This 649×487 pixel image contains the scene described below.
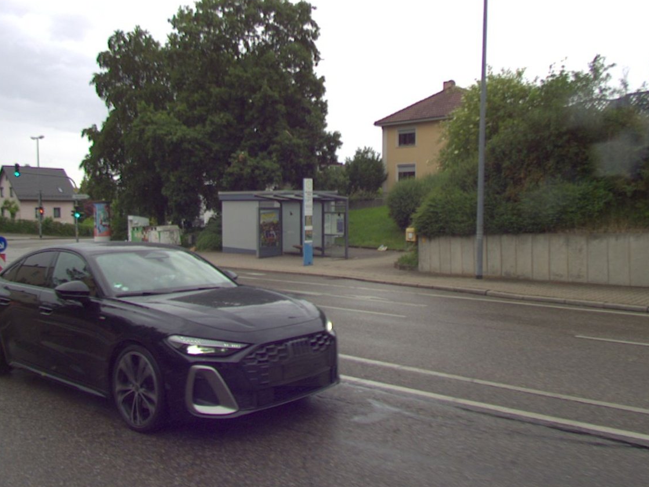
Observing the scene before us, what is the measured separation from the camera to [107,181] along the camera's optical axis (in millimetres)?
47430

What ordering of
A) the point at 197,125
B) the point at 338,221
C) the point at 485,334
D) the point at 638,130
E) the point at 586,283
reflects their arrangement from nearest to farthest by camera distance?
the point at 485,334
the point at 638,130
the point at 586,283
the point at 338,221
the point at 197,125

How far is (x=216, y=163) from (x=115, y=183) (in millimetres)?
14620

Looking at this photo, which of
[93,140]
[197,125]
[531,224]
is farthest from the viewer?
[93,140]

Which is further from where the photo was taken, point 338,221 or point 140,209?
point 140,209

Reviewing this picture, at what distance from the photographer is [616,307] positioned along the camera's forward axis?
41.1 feet

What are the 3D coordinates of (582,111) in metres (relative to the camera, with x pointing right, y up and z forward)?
(6.22, 3.11, 14.35)

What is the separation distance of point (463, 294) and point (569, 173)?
164 inches

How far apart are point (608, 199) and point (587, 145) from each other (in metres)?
1.56

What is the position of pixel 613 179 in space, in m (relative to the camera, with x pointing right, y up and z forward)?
(7.13, 1.55, 14.73)

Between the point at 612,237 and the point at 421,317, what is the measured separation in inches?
241

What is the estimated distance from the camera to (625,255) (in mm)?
14210

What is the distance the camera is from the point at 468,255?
58.7 ft

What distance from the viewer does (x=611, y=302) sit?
13.1 m

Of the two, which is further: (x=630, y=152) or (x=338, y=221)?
(x=338, y=221)

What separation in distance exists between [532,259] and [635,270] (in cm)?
261

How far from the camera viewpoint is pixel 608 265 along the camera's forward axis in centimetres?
1456

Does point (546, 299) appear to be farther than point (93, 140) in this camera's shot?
No

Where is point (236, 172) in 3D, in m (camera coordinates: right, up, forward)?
(-5.30, 4.14, 34.23)

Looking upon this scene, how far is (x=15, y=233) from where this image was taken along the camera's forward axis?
71.4 metres

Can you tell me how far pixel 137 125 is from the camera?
151 ft

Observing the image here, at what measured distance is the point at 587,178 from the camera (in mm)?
15479

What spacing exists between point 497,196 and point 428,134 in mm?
30078
